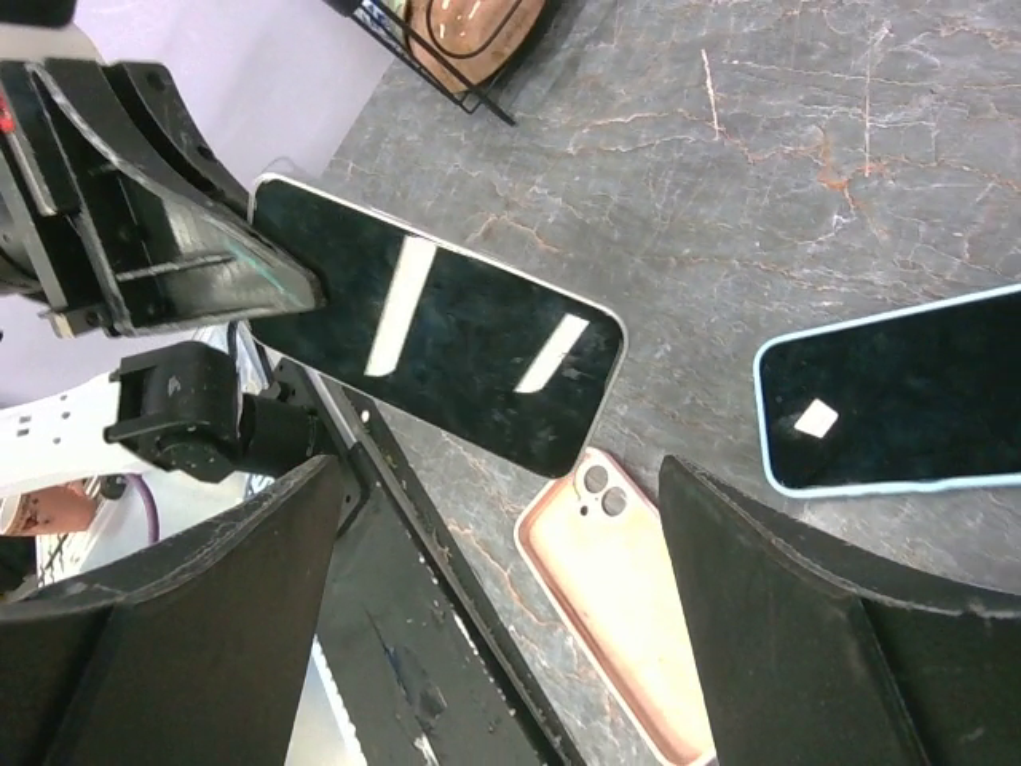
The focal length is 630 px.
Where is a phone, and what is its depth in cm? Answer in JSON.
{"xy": [898, 399], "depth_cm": 25.4}
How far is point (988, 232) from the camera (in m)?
0.260
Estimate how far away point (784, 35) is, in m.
0.347
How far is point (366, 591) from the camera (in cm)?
44.0
